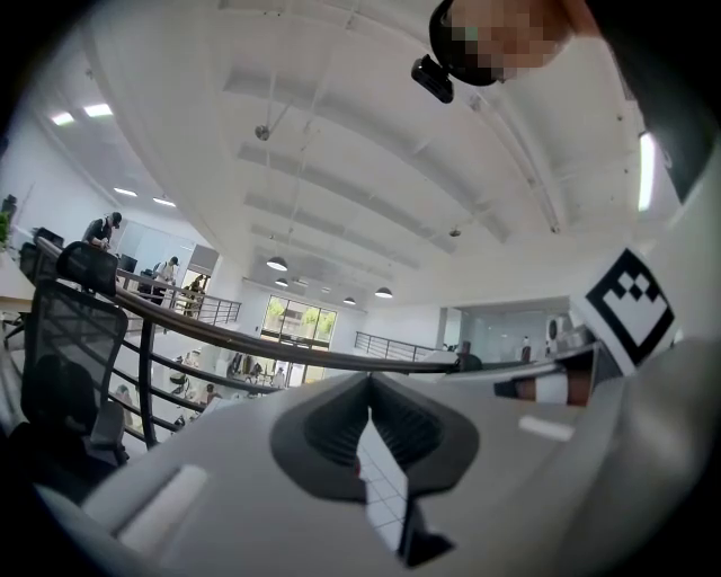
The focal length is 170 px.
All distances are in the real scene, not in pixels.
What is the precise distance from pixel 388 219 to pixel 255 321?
5840mm

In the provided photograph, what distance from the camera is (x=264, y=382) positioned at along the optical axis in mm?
5434

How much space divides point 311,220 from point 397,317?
4101 mm

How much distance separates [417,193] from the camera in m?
2.87

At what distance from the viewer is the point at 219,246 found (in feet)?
11.01

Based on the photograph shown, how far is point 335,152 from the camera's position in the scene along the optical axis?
7.639 feet

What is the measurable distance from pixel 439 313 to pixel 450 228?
2.37 meters

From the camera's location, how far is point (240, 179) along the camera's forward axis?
2.88 m

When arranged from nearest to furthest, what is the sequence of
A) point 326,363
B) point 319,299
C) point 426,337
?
point 326,363, point 426,337, point 319,299

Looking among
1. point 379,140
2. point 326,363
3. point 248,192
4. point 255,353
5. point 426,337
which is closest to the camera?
point 255,353

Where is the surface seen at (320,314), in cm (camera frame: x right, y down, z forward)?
(-174.1, 105.6, 656.0)

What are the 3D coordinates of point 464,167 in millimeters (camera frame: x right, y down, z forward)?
(1508, -1826, 2015)

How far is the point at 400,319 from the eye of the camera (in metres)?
5.63

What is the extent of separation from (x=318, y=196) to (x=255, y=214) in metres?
2.14

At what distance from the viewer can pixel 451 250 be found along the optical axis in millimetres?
4294

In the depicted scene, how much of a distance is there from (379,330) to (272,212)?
203.95 inches

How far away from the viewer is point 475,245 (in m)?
3.81

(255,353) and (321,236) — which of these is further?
(321,236)

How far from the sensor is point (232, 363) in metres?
5.19

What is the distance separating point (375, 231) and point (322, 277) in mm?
3109

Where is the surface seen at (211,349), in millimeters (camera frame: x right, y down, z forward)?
(-5394, 2172, 4583)

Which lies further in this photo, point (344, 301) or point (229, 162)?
point (344, 301)

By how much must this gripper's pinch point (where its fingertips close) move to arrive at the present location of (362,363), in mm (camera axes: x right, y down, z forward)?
(-20, 347, 750)

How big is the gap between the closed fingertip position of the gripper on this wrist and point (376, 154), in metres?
3.05

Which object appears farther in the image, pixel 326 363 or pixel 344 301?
pixel 344 301

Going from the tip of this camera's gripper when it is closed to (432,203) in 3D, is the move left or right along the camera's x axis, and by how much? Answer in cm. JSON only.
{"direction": "right", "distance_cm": 132.9}

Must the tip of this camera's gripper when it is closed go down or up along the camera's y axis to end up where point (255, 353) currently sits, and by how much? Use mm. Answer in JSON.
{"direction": "down", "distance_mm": 235}
